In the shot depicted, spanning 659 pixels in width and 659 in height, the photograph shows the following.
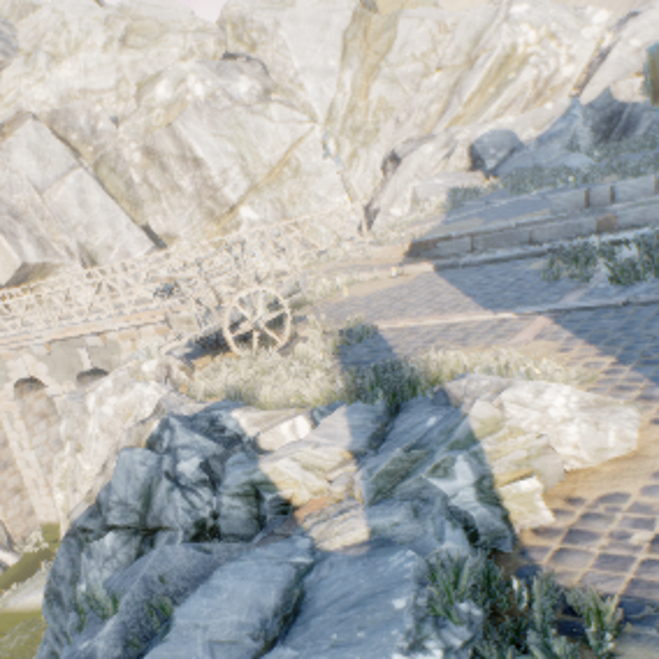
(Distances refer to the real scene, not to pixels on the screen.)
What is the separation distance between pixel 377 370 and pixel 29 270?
28799 mm

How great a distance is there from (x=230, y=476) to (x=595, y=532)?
3114 mm

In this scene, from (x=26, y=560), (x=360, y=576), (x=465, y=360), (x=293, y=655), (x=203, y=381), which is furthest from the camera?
(x=26, y=560)

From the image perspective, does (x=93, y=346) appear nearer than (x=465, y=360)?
No

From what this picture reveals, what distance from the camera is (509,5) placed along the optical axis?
124 feet

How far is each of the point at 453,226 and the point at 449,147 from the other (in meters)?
13.3

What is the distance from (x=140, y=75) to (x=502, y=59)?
17.4 m

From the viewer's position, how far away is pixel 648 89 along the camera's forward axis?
21496mm

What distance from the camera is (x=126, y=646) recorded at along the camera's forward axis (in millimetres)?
4453

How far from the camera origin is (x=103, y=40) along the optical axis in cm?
3887

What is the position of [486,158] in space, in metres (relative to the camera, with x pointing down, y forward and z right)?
(-6.62, 33.31, 5.96)

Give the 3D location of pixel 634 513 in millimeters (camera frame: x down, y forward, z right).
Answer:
(1292, 5384, 2019)

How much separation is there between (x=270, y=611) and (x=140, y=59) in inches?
1555

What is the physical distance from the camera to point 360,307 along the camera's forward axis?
1452cm

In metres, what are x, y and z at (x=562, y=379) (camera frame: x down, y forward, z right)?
(0.56, 7.98, 2.24)

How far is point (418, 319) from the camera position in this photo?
12.2m

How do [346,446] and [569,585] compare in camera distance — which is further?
[346,446]

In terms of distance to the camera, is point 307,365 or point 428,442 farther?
point 307,365

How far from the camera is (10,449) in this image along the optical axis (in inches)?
1060

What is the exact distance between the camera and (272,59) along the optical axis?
39845mm

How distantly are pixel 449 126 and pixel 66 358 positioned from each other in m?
21.0

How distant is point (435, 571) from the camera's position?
4350 mm

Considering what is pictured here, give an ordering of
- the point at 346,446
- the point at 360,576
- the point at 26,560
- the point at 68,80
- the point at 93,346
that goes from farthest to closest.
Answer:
the point at 68,80 > the point at 26,560 > the point at 93,346 > the point at 346,446 > the point at 360,576
